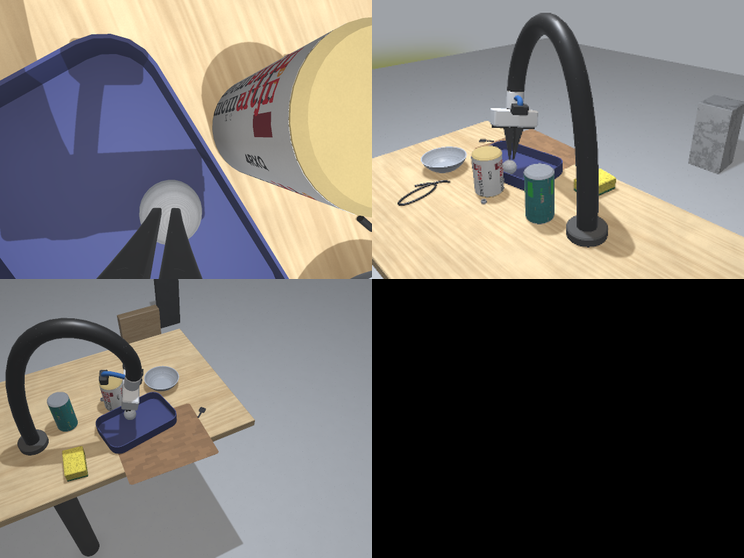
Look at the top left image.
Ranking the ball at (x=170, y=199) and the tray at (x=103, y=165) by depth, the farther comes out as the tray.
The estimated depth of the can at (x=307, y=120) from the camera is 3.5 inches.
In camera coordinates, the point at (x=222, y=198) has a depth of 7.7 inches.
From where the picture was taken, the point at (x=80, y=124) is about 7.0 inches away.
